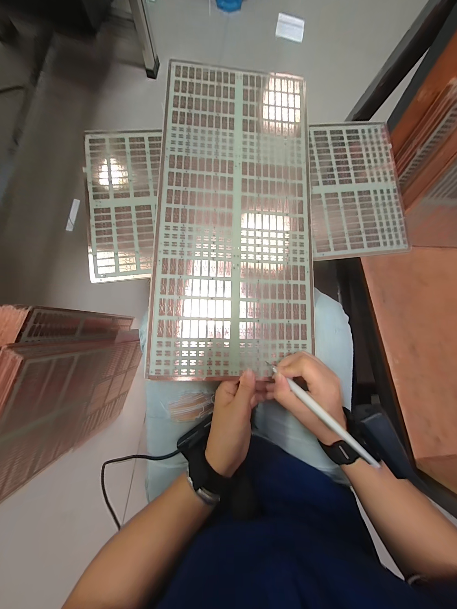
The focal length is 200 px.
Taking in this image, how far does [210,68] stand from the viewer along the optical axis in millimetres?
350

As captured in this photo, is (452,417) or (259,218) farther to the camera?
(452,417)

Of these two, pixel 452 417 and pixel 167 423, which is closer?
pixel 167 423

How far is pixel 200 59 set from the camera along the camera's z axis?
919 mm

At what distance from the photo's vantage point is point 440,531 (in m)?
0.223

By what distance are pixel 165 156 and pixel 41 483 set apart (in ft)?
3.997

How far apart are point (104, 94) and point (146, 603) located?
1324 mm

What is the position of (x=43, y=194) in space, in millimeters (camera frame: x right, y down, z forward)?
(-622, -369, 687)

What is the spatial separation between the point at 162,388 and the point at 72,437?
343 millimetres

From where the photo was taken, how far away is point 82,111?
2.570ft

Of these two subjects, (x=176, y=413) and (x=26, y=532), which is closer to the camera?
(x=176, y=413)

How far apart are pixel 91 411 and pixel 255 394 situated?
44.1 centimetres

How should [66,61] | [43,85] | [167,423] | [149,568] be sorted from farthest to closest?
[66,61]
[43,85]
[167,423]
[149,568]

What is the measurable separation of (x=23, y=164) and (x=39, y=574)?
4.733 feet

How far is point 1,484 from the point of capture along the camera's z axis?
309mm

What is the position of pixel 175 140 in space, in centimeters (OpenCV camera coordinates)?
(-8.4, -26.2, 32.7)

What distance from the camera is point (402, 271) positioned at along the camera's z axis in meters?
0.511

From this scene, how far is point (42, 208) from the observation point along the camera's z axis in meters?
0.685

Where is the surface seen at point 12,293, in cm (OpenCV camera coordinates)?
(-65.0, -3.2, 61.4)

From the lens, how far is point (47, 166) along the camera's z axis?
0.682m

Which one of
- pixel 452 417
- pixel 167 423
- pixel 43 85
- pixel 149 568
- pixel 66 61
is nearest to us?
pixel 149 568

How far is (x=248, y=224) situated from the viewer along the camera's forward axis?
320 mm

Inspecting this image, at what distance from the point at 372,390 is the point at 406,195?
42.7 cm
